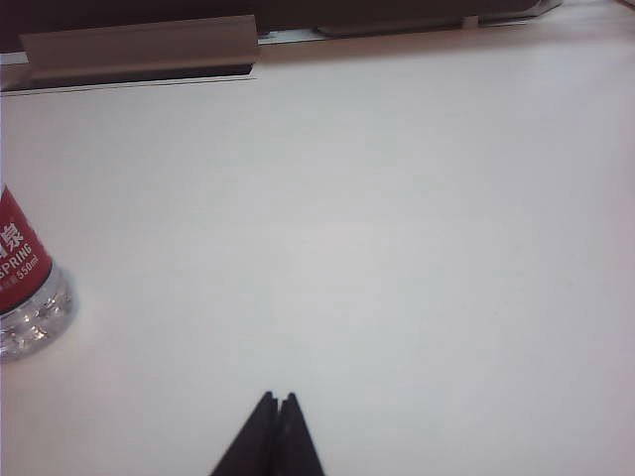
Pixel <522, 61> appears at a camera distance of 569 millimetres.
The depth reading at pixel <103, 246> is 343 millimetres.
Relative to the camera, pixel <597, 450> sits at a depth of 196 millimetres.
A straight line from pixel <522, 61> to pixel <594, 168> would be 260 millimetres long.
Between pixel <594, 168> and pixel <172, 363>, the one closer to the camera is pixel <172, 363>.
